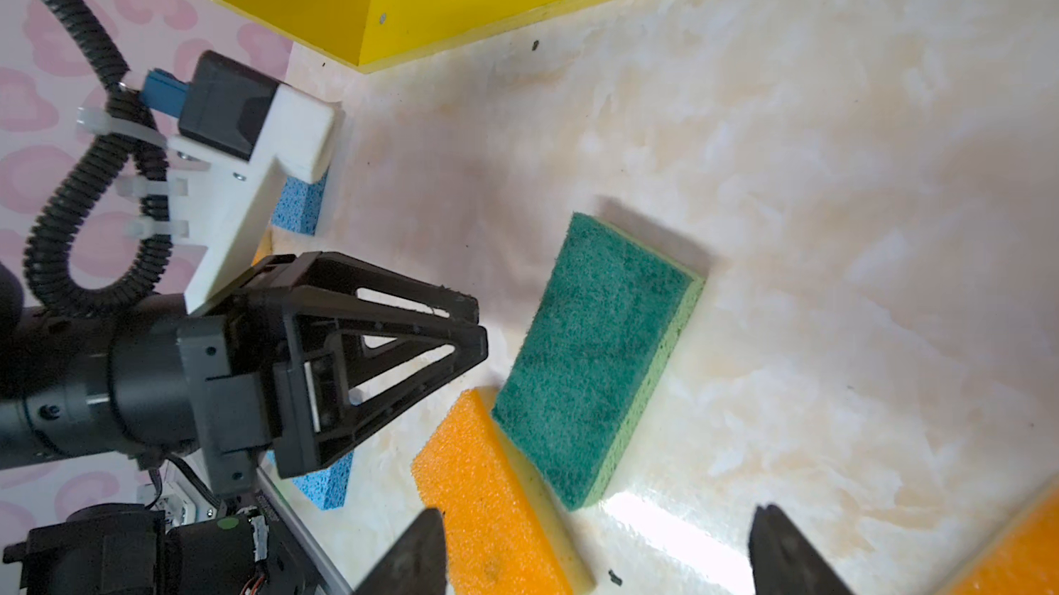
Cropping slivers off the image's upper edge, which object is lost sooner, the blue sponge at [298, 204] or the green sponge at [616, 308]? the blue sponge
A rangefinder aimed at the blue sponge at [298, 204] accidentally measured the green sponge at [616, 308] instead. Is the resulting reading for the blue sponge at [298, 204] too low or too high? too low
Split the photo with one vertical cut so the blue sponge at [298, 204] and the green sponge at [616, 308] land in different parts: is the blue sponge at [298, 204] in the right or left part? left
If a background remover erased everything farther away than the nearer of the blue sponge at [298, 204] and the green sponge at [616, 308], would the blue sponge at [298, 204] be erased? yes
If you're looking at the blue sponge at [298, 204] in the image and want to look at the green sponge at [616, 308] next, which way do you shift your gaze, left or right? right
